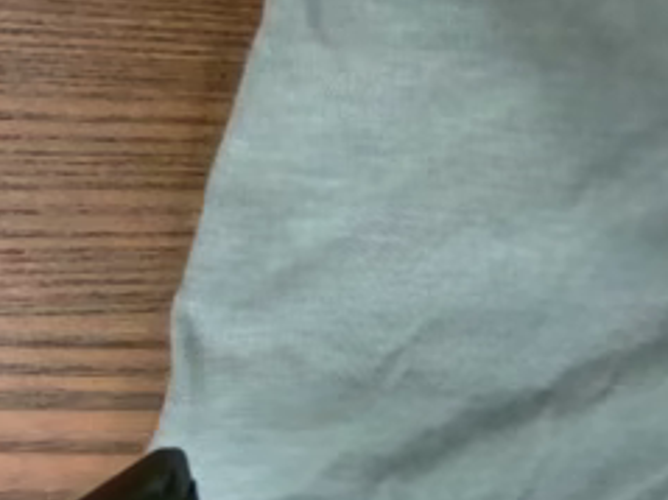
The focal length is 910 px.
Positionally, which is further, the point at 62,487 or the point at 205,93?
the point at 62,487

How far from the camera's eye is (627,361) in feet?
0.500

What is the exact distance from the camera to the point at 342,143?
0.427 ft

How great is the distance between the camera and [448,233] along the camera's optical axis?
0.138 m

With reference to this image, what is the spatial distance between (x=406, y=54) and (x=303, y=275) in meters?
0.036

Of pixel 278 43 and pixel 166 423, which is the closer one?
pixel 278 43

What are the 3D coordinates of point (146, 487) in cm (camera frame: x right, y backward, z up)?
(-1.7, -9.0, -2.2)

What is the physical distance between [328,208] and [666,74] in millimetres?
55

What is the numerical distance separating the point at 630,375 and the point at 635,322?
1.1 centimetres

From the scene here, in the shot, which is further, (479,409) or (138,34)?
(479,409)

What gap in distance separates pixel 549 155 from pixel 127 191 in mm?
60

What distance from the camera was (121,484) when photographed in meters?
0.090

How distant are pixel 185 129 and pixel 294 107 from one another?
1.5 centimetres

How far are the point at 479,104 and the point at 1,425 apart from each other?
0.083 metres

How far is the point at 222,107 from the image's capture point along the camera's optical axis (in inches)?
5.02

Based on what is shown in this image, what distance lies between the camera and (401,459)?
0.156 meters

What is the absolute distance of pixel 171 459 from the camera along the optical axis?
0.097m

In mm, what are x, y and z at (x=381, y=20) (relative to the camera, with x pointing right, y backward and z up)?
(6, -123, 31)

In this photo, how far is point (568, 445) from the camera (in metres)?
0.159

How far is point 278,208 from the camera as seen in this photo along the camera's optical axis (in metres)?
0.133

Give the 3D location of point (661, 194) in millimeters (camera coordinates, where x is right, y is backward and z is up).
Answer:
(52, -139, 9)
